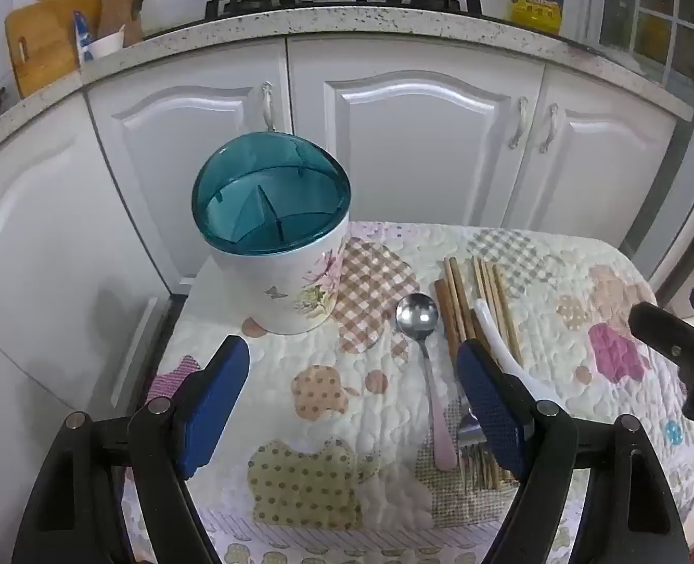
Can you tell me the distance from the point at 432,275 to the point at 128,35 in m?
1.03

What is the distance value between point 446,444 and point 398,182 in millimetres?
498

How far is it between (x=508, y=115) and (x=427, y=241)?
335 mm

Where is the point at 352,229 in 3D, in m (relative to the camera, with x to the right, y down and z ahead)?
(0.007, -0.063, 0.383)

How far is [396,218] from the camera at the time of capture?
2.183 ft

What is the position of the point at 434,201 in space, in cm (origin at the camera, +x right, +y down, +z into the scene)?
(18.0, -16.5, 62.7)

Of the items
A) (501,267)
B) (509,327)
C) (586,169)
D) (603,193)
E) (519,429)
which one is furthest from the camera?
(603,193)

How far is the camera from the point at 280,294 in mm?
234

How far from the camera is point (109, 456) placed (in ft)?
0.20

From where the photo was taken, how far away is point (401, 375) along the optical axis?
25.9 centimetres

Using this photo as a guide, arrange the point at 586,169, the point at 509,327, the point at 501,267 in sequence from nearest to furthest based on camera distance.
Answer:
the point at 509,327 → the point at 501,267 → the point at 586,169

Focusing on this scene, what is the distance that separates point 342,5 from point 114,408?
0.98 m

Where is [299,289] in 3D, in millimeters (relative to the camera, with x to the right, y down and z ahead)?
(-35, 6, 235)

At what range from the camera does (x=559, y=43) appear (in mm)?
328

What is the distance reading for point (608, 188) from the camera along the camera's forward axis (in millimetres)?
557

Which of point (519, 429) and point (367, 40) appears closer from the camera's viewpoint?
point (519, 429)

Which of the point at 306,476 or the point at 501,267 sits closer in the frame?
the point at 306,476

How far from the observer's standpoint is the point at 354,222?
1.285ft

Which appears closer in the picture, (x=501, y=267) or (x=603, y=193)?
(x=501, y=267)

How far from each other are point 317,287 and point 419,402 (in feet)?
0.41

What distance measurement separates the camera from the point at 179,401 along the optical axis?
0.08 meters

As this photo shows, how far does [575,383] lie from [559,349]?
41 mm

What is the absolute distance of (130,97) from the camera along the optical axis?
1.448ft
